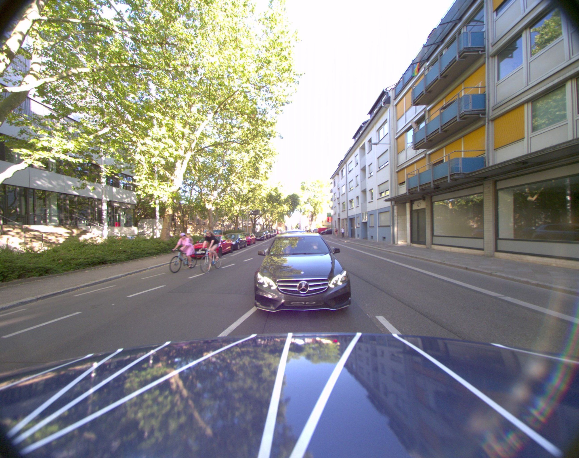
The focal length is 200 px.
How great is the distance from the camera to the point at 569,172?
646cm

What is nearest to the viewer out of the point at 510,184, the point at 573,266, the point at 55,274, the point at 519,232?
the point at 573,266

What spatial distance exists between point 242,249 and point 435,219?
14.9 meters

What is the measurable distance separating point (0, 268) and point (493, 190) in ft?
59.0

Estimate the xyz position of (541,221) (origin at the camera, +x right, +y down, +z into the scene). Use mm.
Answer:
(15703, -626, 12721)

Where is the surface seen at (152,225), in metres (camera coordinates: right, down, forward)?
(-25.11, -1.00, 36.92)

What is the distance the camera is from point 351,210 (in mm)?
30469

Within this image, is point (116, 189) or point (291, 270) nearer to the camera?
point (291, 270)

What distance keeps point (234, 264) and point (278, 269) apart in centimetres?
695

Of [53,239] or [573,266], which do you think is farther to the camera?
[53,239]

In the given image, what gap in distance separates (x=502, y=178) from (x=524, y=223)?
7718mm

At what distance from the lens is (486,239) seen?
9.14m

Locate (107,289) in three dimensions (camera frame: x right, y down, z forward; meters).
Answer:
(-5.94, 1.89, 6.60)

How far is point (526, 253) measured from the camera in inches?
303

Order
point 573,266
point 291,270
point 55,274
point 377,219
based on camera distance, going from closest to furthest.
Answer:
point 291,270 → point 573,266 → point 55,274 → point 377,219

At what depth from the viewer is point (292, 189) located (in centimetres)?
5518

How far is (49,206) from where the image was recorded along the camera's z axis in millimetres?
19013

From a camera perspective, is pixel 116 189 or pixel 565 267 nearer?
pixel 565 267

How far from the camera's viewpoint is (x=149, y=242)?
46.4 ft

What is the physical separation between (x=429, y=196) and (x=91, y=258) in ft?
60.0

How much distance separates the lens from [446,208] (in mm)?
12763

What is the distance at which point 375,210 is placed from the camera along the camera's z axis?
21548 mm

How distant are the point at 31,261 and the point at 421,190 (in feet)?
60.5
